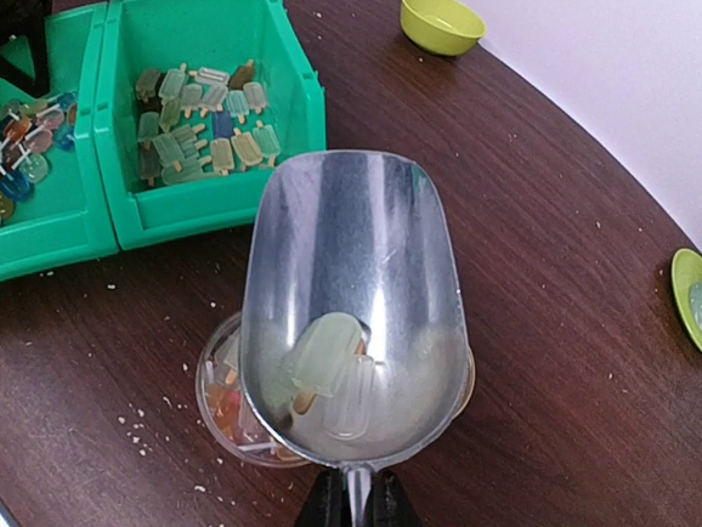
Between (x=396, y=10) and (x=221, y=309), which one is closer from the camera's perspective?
(x=221, y=309)

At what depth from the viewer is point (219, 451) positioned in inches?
8.57

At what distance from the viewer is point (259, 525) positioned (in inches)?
7.98

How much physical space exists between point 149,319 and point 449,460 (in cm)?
21.7

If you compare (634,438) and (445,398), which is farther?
(634,438)

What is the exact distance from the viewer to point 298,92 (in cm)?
21.6

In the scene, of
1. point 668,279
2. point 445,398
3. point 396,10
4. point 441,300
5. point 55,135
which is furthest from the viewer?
point 396,10

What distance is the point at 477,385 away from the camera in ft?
0.913

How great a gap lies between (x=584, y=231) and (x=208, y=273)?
0.364m

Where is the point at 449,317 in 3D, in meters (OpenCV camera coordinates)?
(0.028, 0.015, 0.112)

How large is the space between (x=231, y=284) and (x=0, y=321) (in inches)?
6.76

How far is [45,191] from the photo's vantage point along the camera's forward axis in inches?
8.80

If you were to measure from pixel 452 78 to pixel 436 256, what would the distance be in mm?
403

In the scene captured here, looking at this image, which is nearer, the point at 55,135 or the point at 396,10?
the point at 55,135

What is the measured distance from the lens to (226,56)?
28.8cm

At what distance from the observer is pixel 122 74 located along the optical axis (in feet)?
0.673

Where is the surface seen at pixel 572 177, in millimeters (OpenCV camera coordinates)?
(256, -99, 423)

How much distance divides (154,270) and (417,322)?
0.204 m

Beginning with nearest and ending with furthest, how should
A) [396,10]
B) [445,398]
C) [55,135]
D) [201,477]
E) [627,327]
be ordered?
[445,398] → [201,477] → [55,135] → [627,327] → [396,10]

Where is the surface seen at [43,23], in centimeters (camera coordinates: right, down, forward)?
(-20.8, -16.3, 19.1)

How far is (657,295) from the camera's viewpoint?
37.9 cm

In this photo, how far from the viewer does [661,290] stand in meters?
0.386

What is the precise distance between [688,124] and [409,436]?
0.568 metres
